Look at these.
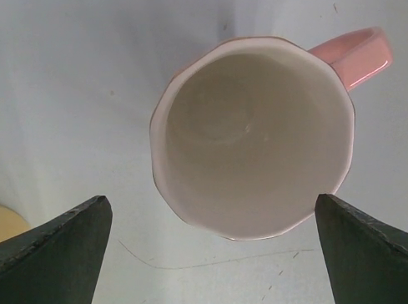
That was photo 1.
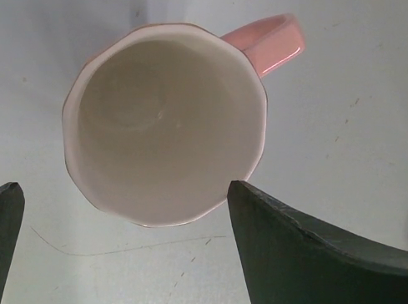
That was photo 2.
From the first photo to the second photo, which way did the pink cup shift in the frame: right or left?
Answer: left
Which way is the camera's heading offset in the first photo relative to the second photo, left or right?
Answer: left
